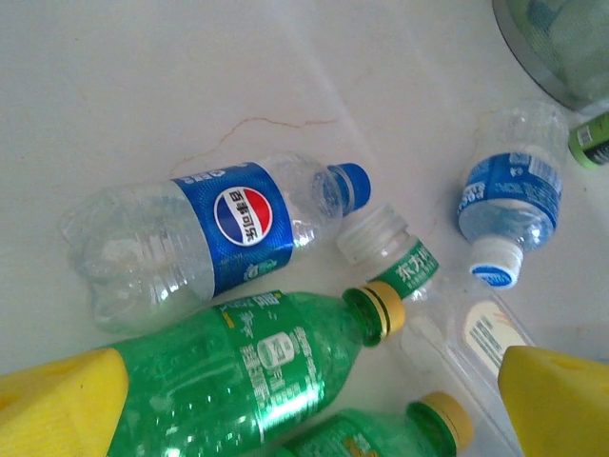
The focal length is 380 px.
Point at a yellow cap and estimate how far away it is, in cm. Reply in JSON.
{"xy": [441, 402], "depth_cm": 19.6}
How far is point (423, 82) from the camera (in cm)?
33.3
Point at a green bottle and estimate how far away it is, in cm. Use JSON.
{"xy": [223, 381], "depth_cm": 13.4}
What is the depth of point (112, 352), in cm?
8.9
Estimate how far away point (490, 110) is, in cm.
36.3
